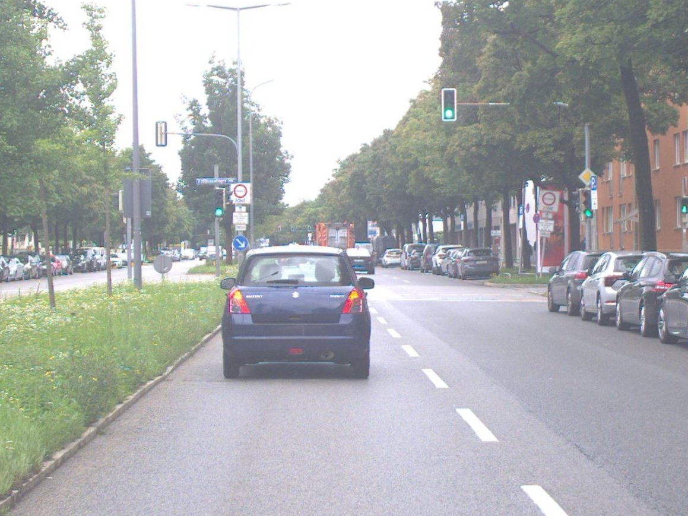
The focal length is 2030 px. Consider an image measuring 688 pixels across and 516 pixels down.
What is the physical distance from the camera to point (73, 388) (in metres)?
16.4

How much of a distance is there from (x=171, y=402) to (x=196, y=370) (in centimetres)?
490

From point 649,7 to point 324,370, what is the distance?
17.4 metres

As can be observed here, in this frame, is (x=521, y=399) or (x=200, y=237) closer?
(x=521, y=399)

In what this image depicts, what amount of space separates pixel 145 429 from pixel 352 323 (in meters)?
5.59

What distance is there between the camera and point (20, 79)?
904 inches

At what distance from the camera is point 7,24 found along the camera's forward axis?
75.9ft

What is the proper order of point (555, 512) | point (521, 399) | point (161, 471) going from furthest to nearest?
point (521, 399)
point (161, 471)
point (555, 512)

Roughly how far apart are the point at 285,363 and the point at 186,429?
582 centimetres

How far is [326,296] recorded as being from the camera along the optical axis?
22033 millimetres

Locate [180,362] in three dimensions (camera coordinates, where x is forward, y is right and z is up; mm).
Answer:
(23556, -1900, -1204)

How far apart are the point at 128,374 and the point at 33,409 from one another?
2.57 m

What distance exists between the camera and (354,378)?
23.6m

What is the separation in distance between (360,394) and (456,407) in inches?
76.6

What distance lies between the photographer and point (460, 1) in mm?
49464

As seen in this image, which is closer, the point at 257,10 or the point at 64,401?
the point at 64,401

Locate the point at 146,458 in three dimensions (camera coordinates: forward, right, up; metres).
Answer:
(14.64, -1.42, -1.43)

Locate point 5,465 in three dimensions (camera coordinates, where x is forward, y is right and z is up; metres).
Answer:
(11.42, -1.90, -1.16)

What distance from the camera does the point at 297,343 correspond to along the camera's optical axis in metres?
21.9

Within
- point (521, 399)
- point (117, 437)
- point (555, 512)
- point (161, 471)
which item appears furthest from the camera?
point (521, 399)

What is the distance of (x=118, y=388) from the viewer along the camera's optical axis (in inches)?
627

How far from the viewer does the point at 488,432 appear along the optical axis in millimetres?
16702

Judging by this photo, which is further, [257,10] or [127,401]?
[257,10]
